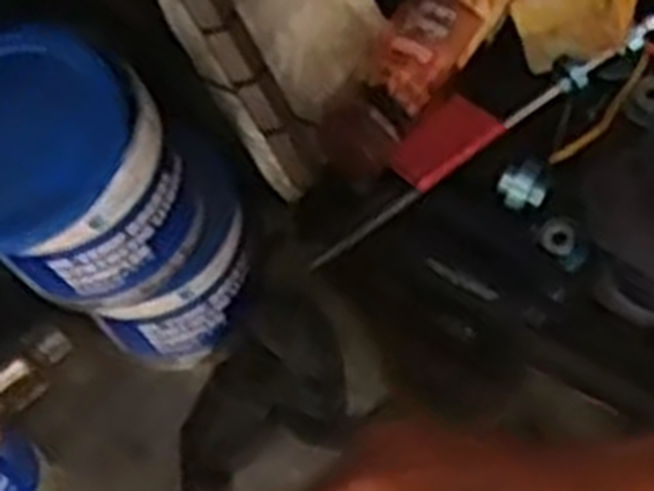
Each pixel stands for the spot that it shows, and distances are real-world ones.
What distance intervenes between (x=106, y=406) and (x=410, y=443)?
1.083ft

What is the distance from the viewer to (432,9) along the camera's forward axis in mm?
672

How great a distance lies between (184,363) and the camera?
71.7 cm

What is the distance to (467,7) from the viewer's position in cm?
68.1

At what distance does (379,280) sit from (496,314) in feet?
0.205

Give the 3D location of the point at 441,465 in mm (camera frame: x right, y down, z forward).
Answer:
(38, 72, 417)

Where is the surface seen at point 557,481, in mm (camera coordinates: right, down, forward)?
(76, 78, 413)

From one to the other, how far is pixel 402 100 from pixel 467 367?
14.2 centimetres

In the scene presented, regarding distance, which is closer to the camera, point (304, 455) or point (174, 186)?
point (174, 186)

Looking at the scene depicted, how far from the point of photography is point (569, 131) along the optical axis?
2.301ft

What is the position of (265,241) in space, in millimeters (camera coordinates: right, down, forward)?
(-32, -2, 711)

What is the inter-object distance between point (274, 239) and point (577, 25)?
19.9 centimetres

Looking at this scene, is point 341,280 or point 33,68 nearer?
point 33,68

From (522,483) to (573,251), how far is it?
0.237 m

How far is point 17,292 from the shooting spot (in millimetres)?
650

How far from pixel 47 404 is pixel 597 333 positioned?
0.311 m

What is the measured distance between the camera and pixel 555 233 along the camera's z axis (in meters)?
0.636

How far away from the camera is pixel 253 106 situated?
639 mm

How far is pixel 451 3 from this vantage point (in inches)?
26.65

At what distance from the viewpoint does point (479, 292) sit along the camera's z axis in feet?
2.085
